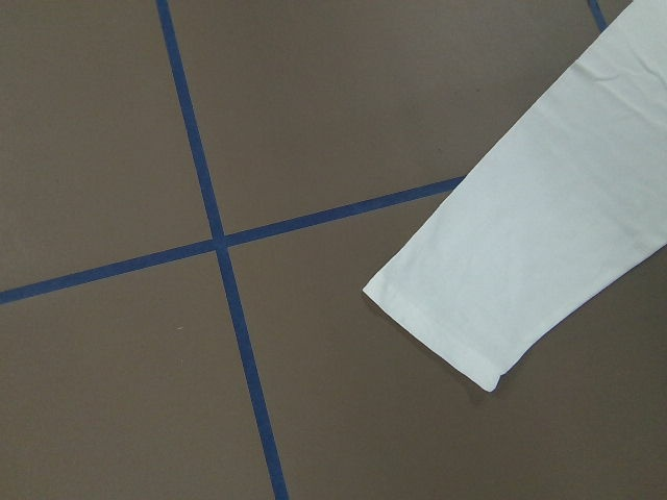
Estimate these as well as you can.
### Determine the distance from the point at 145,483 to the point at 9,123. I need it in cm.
Approximately 31.7 centimetres.

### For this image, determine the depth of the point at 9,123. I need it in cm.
Roughly 41.0 centimetres from the viewpoint.

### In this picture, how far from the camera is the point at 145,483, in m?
Roughly 0.363 metres.

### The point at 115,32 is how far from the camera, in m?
Looks like 0.431 metres.

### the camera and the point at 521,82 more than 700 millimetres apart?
No.

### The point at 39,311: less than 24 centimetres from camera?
No.

